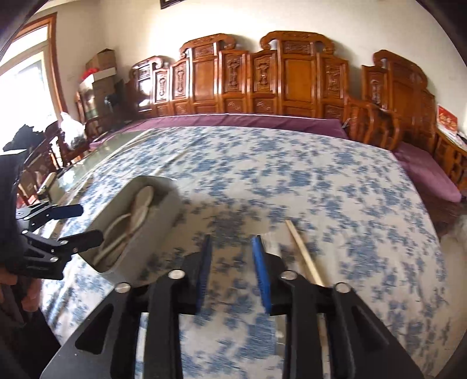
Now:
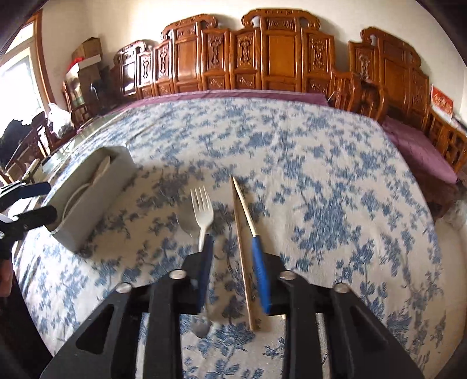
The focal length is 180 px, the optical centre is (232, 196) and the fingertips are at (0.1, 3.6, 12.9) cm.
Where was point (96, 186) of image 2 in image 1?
[151, 223]
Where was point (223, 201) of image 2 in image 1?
[283, 242]
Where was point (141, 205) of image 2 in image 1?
[199, 244]
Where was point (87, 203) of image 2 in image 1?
[141, 242]
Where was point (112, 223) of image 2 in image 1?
[169, 262]
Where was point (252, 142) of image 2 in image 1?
[294, 181]
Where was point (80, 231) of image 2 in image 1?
[133, 271]
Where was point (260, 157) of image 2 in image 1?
[304, 197]
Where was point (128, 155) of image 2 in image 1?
[177, 190]
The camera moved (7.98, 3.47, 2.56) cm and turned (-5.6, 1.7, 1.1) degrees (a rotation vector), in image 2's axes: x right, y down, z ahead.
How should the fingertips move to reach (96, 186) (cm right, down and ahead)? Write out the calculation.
Same point in image 1: (151, 223)
Lens distortion: too large to triangulate
Depth ~ 21.8 cm
Right of the camera ~ -20.8 cm
Down from the camera ~ -1.6 cm
From the fingertips = (right, down, depth) - fingertips = (-20.8, -1.6, 21.8) - (0.1, 3.6, 12.9) = (-20.9, -5.2, 8.9) cm
Would closing now pinch that exact spot? no
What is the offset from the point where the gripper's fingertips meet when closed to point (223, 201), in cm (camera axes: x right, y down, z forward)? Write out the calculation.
Same point in image 1: (283, 242)
Lens distortion: small
Without the rotation = (283, 242) rotated by (5.6, -1.7, -1.1) degrees = (277, 222)
Parallax in x = 277 - 223 = 54 px
Pixels from centre = 277 - 232 = 45 px
Depth = (focal length * move right - pixels from centre * move ahead) / parallax = (180 * 7.98 - 45 * 2.56) / 54 = (1436.4 - 115.2) / 54 = 1321.2 / 54 = 24.5 cm
Right of the camera = (x - centre x) * depth / focal length = (223 - 232) * 24.5 / 180 = -1.2 cm
Down from the camera = (y - centre y) * depth / focal length = (201 - 196) * 24.5 / 180 = 0.7 cm
From the fingertips = (right, down, depth) - fingertips = (-1.2, 0.7, 24.5) - (0.1, 3.6, 12.9) = (-1.3, -2.9, 11.6) cm
Would closing now pinch that exact spot? no
